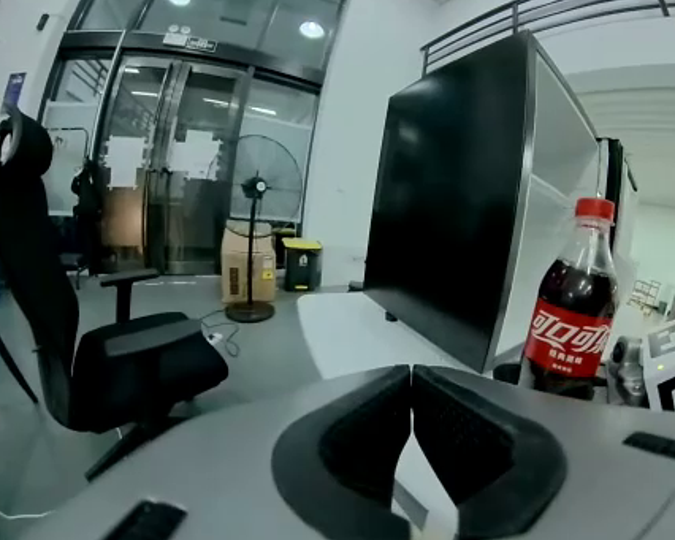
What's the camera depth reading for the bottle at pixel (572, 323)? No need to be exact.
approx. 11 cm
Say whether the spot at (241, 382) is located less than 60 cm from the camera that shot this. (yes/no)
no
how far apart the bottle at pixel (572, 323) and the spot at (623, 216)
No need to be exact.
approx. 55 cm
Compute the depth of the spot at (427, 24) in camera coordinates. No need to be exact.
approx. 252 cm
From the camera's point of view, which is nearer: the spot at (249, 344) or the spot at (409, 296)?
the spot at (409, 296)
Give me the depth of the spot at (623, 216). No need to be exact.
approx. 30 cm
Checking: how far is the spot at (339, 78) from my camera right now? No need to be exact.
approx. 258 cm
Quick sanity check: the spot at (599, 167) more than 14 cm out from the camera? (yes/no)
yes
